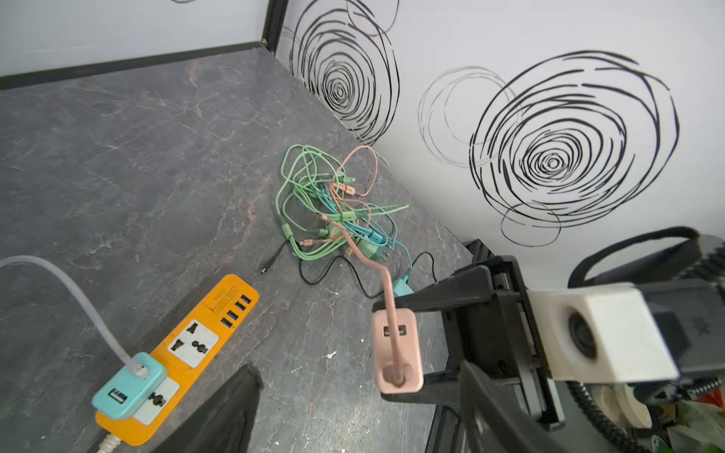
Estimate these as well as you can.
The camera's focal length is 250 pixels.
**Question:** For the teal square adapter near (127, 386) to stay on its side of the gripper but get farther away, must it move left or right in the camera's view?
**Answer:** left

**Question:** If I pad the canvas so the orange rectangular power strip near (176, 361) ends up centred, which side needs the extra padding, left or right?
**Answer:** left

